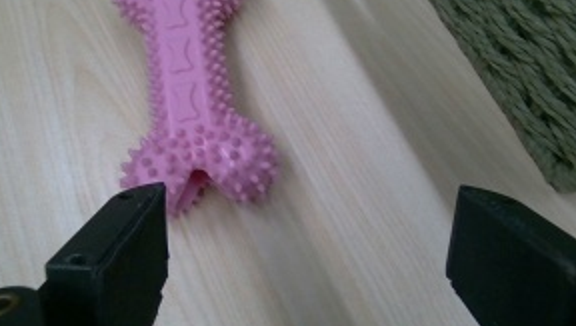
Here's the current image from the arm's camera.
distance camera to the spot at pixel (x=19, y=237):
17 cm.
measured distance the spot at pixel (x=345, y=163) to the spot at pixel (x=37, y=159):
13 cm.
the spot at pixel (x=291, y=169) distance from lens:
18 cm.
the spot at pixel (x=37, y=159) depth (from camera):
18 cm.
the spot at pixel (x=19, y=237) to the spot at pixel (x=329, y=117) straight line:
14 cm.
